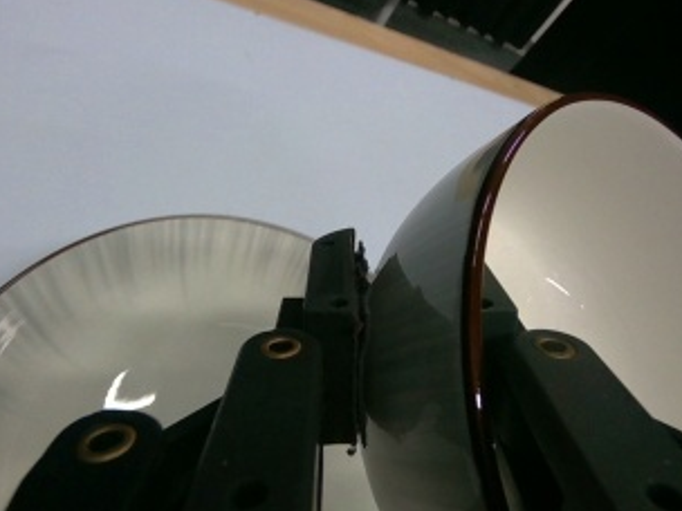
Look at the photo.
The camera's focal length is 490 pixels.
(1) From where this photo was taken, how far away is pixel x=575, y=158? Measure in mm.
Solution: 143 mm
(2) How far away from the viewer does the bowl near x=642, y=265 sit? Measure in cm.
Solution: 16.6 cm
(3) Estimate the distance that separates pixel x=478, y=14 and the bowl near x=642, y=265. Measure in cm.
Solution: 261.0 cm
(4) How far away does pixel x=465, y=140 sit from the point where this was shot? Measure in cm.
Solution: 40.2 cm
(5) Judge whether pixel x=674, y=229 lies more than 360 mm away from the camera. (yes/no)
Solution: no
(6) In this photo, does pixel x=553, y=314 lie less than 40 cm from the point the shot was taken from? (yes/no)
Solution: yes
